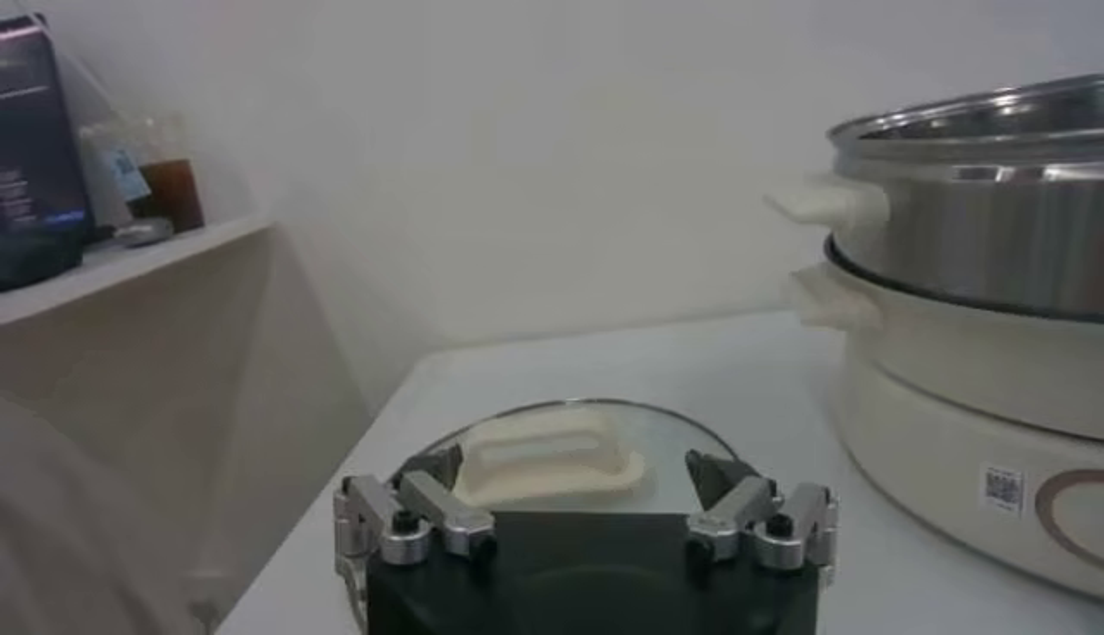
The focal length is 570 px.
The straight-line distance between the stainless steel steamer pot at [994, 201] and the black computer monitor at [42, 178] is 90 centimetres.
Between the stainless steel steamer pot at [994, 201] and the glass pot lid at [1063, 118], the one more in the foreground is the stainless steel steamer pot.
